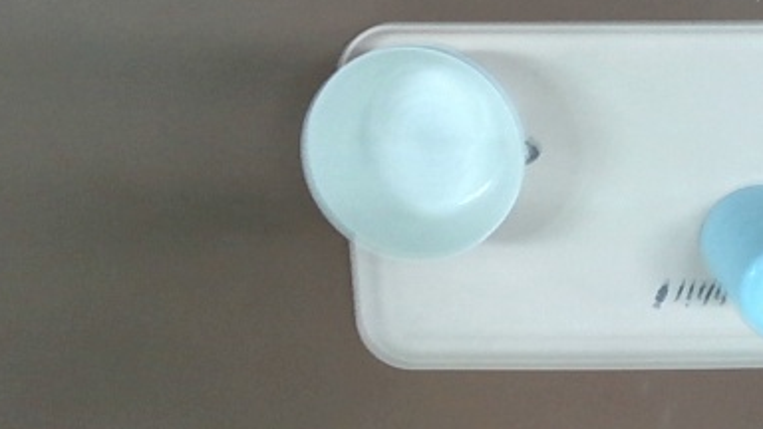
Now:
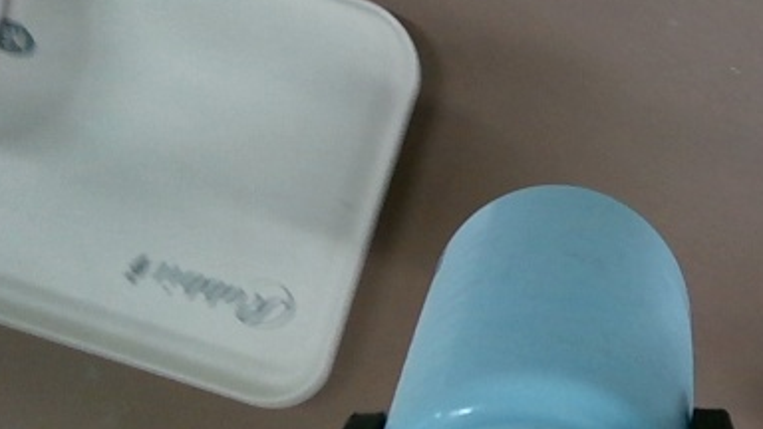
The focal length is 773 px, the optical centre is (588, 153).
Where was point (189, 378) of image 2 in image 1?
[723, 364]
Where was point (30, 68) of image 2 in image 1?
[541, 169]
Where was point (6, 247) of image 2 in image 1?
[556, 312]
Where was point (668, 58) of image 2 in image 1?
out of view
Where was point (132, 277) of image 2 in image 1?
[656, 302]
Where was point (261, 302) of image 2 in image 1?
hidden
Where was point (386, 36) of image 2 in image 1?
out of view
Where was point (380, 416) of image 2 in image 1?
on the gripper
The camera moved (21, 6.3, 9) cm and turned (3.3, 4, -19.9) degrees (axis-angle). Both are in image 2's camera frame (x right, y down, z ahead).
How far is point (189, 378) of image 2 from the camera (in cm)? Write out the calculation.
In image 1: (723, 364)
Lens distortion: small
Corrected for the turn = (723, 364) rotated by (-3.3, -4, 19.9) degrees = (583, 435)
Parallax in x = 583 - 189 = 394 px
Pixels from centre = 583 - 588 = -5 px
Depth = (focal length × move right - pixels from centre × move ahead) / parallax = (773 × 21 - (-5) × 9) / 394 = (16233 - (-45)) / 394 = 16278 / 394 = 41.3 cm
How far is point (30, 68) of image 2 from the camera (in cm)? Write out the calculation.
In image 1: (541, 169)
Lens distortion: small
Corrected for the turn = (541, 169) rotated by (-3.3, -4, 19.9) degrees = (477, 187)
Parallax in x = 477 - 30 = 447 px
Pixels from centre = 477 - 588 = -111 px
Depth = (focal length × move right - pixels from centre × move ahead) / parallax = (773 × 21 - (-111) × 9) / 447 = (16233 - (-999)) / 447 = 17232 / 447 = 38.6 cm
